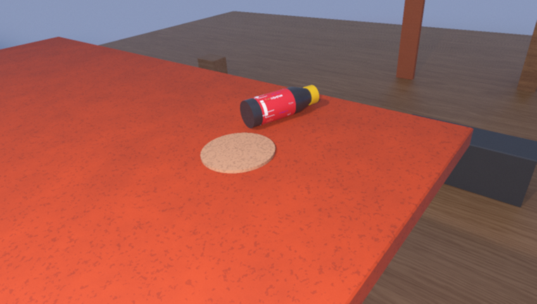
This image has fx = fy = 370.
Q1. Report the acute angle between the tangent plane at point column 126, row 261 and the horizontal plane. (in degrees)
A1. 0

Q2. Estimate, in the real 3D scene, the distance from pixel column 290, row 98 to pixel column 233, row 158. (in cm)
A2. 14.4

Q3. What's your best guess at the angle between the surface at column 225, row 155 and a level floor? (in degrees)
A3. 0

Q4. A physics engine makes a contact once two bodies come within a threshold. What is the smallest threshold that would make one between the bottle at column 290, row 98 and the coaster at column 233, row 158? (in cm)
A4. 1.3

